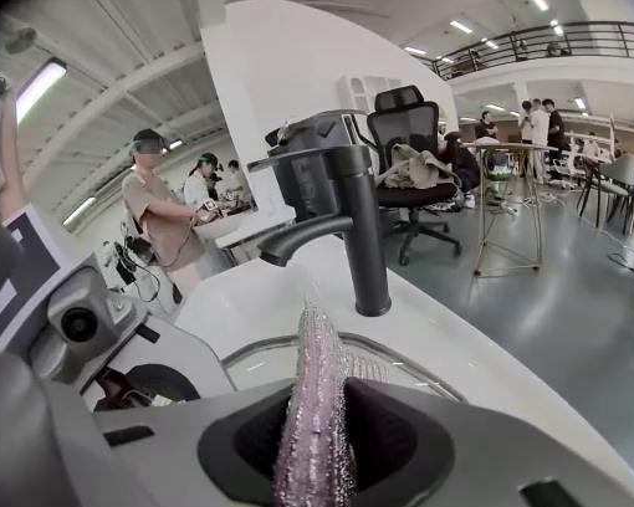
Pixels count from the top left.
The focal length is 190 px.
distance from the silvery scrub cloth seen at (312, 438) to point (223, 134) - 4848 mm
depth margin point (415, 189) over the silvery scrub cloth seen at (312, 438) - 951 mm
point (468, 400)-point (244, 296) closer to camera - point (468, 400)
